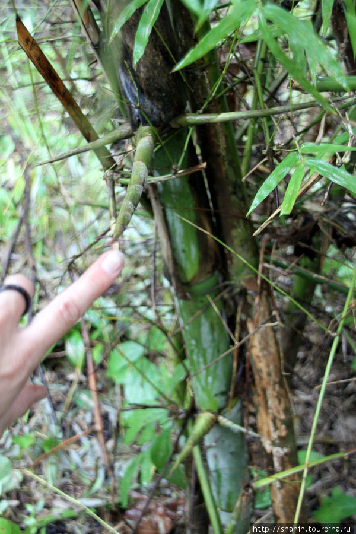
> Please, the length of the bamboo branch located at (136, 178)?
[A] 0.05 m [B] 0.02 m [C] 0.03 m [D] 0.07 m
D
